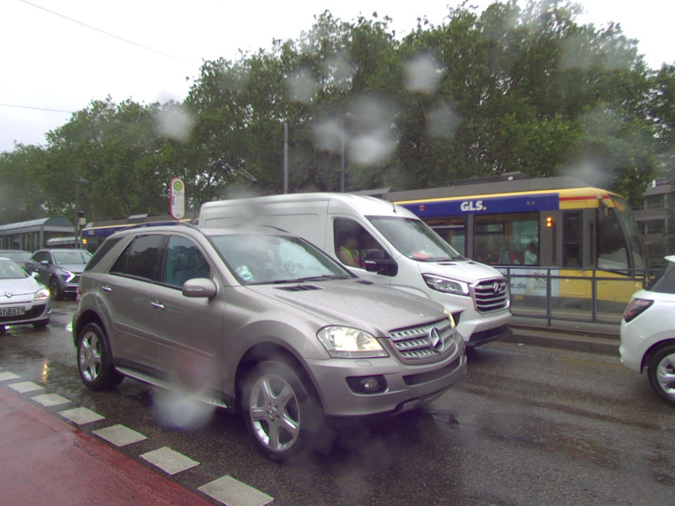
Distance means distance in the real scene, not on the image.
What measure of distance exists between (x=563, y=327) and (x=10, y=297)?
9825mm

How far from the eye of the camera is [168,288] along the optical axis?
168 inches

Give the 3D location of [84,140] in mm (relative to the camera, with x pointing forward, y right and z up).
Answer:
(55261, -29192, 12557)

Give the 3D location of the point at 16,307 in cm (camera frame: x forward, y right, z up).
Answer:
(884, -587, -97)

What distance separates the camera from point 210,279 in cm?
401

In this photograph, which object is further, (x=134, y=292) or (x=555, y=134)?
(x=555, y=134)

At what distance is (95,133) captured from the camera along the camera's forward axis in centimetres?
6164

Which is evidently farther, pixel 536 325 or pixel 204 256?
pixel 536 325

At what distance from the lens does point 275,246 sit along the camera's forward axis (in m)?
4.79

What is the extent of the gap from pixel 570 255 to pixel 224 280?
9.32m

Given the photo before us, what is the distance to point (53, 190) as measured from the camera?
58763 mm

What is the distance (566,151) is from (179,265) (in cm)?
2936

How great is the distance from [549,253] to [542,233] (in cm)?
48

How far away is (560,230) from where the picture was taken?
1109 cm

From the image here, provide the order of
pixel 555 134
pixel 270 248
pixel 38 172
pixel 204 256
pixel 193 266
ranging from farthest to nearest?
pixel 38 172 > pixel 555 134 > pixel 270 248 > pixel 204 256 > pixel 193 266

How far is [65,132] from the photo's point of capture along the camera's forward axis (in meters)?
60.7

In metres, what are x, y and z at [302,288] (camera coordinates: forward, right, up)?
(3.78, -0.27, -0.26)

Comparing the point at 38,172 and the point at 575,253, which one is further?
the point at 38,172

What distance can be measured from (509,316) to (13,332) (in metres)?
8.68

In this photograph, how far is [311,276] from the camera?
479 centimetres

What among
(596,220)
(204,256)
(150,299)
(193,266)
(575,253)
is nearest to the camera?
(193,266)

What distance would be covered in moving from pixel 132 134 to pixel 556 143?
1639 inches

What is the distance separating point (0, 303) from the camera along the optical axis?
28.6 ft
